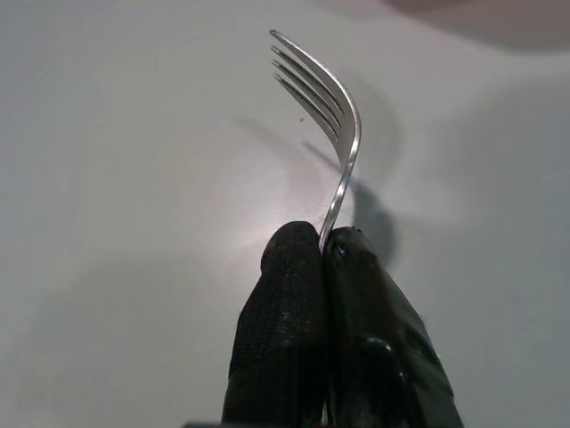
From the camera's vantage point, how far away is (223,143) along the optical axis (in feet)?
0.529

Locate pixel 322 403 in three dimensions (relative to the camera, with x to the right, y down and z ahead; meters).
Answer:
(0.006, 0.035, 0.066)

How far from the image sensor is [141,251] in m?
0.147

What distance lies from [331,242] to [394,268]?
0.137ft

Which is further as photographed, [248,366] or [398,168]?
[398,168]

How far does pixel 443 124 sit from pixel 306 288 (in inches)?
4.10

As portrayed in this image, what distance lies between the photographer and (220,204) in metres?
0.149

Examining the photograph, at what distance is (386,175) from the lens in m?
0.136

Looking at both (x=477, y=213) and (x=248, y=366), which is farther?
(x=477, y=213)

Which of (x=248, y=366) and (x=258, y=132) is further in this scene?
(x=258, y=132)

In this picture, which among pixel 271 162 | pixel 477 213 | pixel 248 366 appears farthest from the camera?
pixel 271 162

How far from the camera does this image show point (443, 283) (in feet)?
0.369

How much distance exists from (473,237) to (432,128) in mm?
47

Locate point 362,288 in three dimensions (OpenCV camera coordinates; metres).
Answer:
(0.014, 0.014, 0.067)

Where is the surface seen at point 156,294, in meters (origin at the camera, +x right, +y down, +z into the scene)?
(-0.049, 0.031, 0.136)

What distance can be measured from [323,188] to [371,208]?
0.064 feet

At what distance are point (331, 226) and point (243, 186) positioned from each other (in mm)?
45

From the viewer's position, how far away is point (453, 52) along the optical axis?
0.518 ft

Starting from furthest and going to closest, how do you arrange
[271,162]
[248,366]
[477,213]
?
[271,162] → [477,213] → [248,366]

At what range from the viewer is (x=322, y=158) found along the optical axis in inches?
5.66

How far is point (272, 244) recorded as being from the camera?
0.305ft

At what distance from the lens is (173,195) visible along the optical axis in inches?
6.17

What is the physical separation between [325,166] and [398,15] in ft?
0.295
